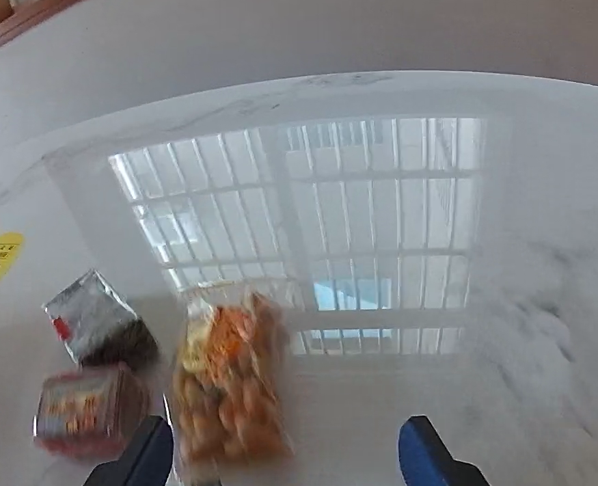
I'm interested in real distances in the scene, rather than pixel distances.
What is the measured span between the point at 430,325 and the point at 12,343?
23.3 cm

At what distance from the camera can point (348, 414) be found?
5.65 inches

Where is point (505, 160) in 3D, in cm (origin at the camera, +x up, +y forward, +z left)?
(6.1, 26.4, -14.1)

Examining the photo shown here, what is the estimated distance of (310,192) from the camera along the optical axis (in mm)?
265

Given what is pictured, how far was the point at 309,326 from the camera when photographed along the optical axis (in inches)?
7.07

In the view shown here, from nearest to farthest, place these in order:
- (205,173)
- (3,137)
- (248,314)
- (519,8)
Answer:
(248,314)
(205,173)
(519,8)
(3,137)

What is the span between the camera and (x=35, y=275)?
25.9 centimetres

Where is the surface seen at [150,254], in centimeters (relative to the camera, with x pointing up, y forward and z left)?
(-0.5, 24.5, 9.0)

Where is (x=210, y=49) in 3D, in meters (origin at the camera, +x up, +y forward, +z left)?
(0.505, 0.990, 0.218)

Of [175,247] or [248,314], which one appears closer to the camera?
[248,314]

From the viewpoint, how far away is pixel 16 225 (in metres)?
0.334

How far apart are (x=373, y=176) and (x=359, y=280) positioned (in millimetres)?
96

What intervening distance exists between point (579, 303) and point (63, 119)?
4.498 feet

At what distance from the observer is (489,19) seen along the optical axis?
0.843m

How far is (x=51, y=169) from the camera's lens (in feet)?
1.395

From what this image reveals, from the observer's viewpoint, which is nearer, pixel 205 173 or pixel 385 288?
pixel 385 288

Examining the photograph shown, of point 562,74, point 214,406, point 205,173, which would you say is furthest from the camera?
point 562,74

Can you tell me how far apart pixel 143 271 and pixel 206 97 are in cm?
30.9

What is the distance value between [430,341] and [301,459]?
71 mm

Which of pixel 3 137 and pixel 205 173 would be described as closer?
pixel 205 173

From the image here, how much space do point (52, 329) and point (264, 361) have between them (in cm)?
14.2

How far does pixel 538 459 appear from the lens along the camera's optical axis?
11.5cm

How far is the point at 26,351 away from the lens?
0.654 feet
